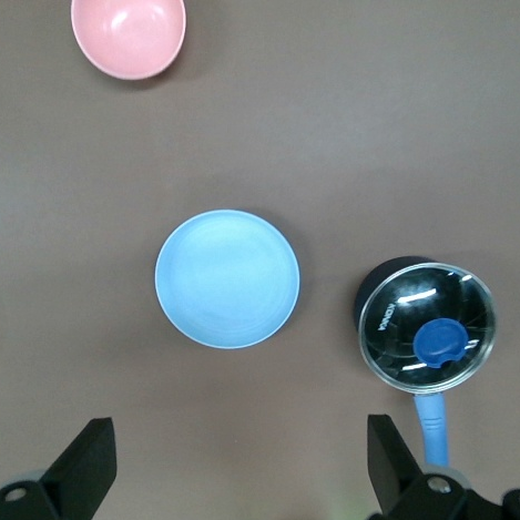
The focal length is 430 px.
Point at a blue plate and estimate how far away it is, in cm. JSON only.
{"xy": [226, 279], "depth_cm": 61.3}
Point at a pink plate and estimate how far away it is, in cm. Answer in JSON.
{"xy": [130, 39], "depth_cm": 54.7}
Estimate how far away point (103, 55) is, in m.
0.535
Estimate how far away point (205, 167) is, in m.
0.586
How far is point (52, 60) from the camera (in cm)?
56.4
